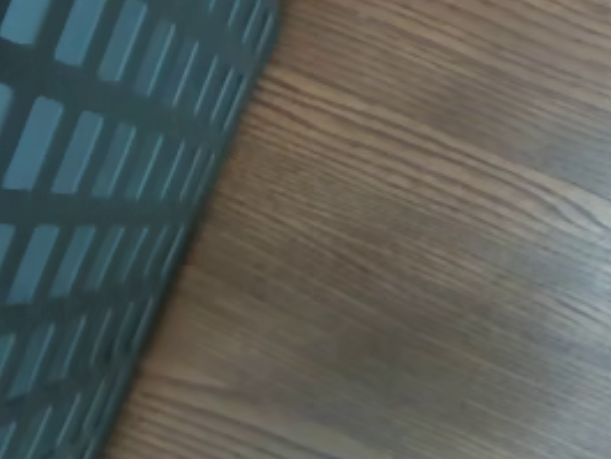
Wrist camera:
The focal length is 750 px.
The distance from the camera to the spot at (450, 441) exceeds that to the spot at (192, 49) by 0.082 meters.
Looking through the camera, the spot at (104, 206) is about 0.275 meters away.
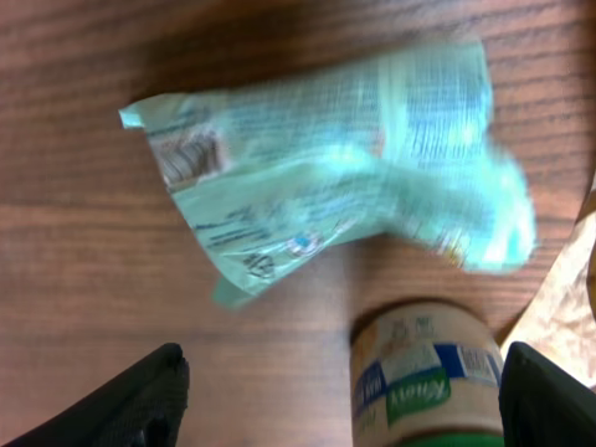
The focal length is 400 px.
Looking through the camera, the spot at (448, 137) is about 0.097 meters away.
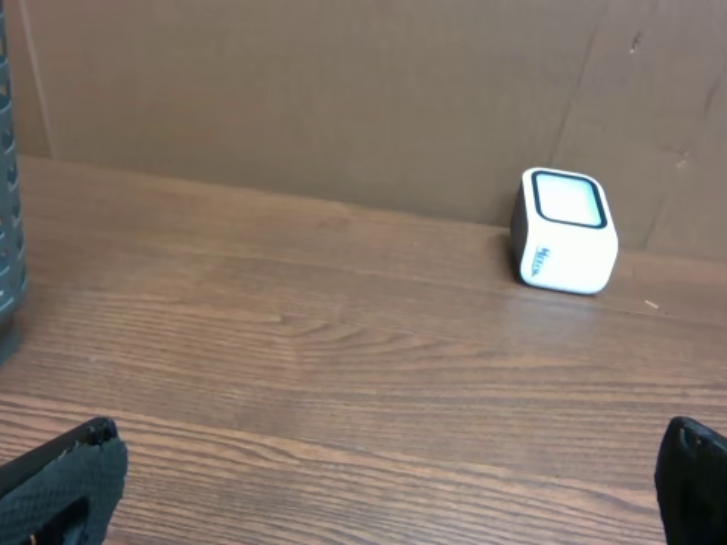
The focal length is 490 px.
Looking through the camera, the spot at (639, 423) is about 0.350 meters away.
